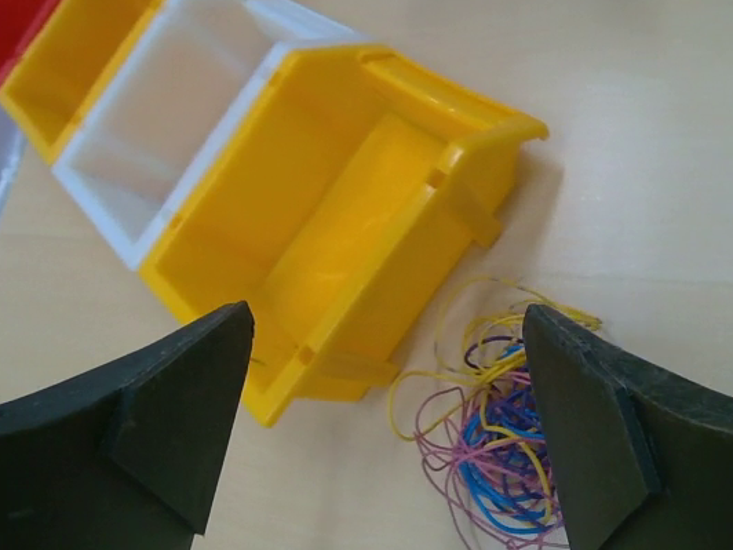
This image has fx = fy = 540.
Prompt: Does the adjoining white bin seen at (190, 80) lie within pixel columns 0 to width / 2?
Response: yes

Prompt: Sharing only one half of the picture, left or right, which half would mostly leave out the adjoining white bin seen at (190, 80)?
Response: right

